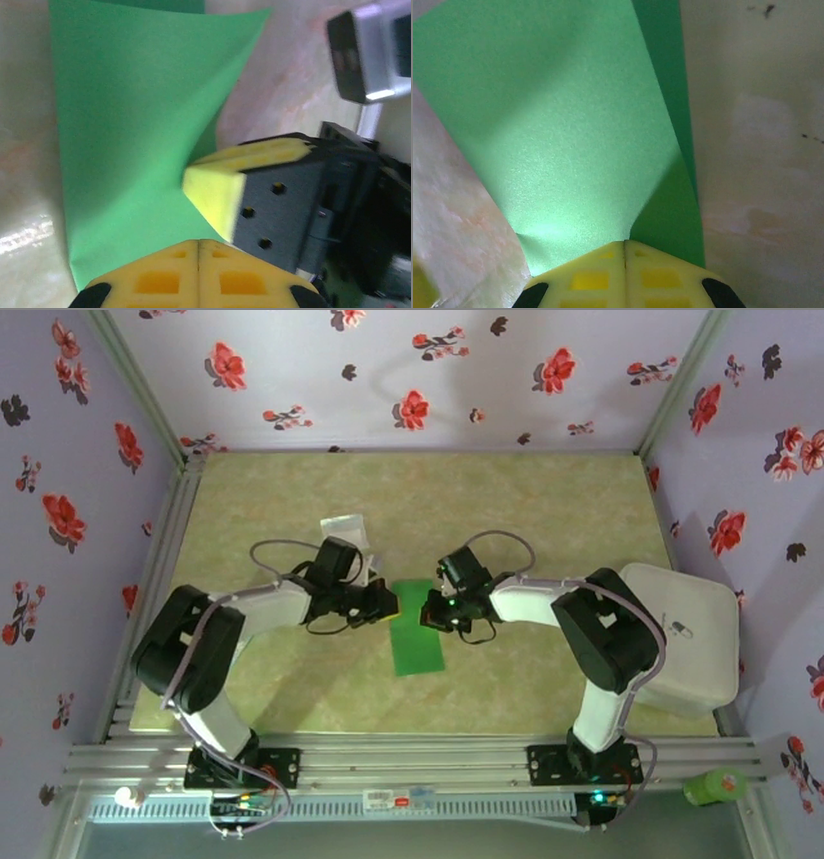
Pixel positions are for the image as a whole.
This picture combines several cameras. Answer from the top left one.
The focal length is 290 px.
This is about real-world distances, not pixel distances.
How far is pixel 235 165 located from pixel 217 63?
0.198 ft

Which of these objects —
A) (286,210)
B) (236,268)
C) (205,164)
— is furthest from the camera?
(205,164)

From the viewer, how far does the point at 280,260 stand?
0.135m

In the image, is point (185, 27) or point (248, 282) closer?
point (248, 282)

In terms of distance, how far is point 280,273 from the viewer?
69 millimetres

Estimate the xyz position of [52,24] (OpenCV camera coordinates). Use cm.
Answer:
(-5.0, -4.2, 9.0)

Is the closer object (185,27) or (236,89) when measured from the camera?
(185,27)

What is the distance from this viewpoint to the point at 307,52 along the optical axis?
0.800 feet

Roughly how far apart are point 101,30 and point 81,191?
62mm

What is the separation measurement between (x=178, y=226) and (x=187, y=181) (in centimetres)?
2.9

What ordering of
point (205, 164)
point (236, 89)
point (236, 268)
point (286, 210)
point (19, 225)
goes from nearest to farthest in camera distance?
point (236, 268) < point (19, 225) < point (286, 210) < point (205, 164) < point (236, 89)

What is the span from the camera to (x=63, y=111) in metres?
0.099

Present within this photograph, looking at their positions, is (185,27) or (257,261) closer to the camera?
(257,261)

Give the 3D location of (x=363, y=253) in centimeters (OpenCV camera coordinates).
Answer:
(6.4, 4.0, 11.8)

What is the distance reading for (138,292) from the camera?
0.066m

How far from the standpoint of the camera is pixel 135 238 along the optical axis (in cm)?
13.8

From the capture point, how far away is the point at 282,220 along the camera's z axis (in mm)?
128

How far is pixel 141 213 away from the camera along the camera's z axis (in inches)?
5.44

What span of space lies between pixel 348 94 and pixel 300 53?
0.108m

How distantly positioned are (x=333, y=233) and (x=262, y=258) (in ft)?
0.114

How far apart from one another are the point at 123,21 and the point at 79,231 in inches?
3.35

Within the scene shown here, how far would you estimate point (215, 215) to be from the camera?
136 mm

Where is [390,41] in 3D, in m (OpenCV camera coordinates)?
(0.071, -0.043, 0.110)
